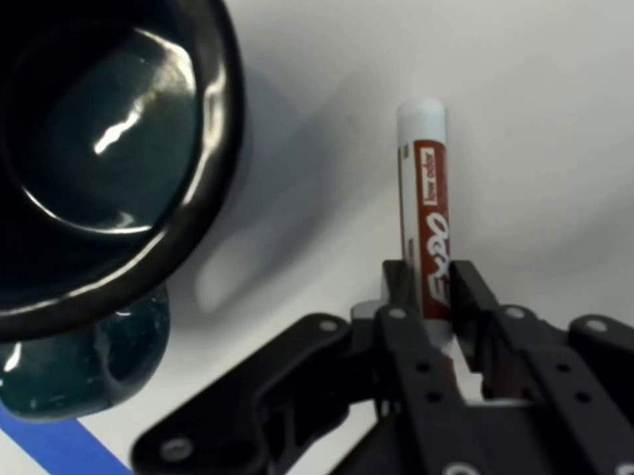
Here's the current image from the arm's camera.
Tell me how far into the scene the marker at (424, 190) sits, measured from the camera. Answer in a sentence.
Looking through the camera, the marker at (424, 190) is about 17.0 centimeters away.
